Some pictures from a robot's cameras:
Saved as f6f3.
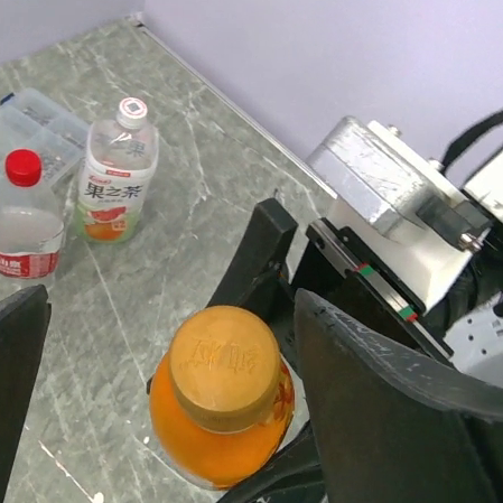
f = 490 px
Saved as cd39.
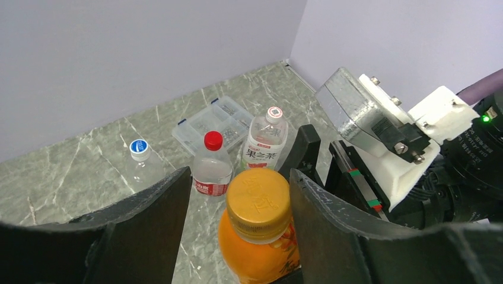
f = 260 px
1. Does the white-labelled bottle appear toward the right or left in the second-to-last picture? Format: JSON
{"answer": "left"}
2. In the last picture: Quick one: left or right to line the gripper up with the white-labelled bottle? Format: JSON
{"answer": "left"}
